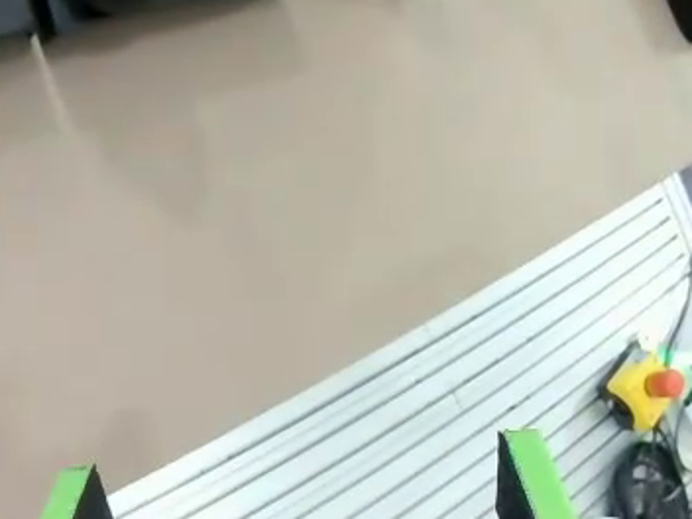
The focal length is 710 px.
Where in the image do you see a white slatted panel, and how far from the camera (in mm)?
(447, 431), 789 mm

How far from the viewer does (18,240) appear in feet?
1.638

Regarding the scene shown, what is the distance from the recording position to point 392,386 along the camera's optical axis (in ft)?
2.520

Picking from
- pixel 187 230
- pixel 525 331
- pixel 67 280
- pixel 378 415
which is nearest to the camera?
pixel 67 280

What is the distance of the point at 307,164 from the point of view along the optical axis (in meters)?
0.611

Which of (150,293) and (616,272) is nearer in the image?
(150,293)

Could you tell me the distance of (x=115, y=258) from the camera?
530mm

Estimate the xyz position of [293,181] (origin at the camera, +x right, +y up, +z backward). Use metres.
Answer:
(-0.044, 0.066, -0.604)

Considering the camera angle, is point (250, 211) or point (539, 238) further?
point (539, 238)

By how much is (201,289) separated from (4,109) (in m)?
0.215

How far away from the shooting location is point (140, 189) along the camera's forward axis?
54.5cm

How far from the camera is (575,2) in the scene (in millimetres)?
797

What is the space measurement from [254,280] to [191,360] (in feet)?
0.275

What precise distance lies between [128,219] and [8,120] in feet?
0.410

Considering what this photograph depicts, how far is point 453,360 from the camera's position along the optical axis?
80.6cm

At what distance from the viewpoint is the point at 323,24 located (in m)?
0.640

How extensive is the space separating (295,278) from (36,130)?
0.800 ft

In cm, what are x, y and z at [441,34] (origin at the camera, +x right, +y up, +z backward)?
(9.9, 22.8, -69.8)
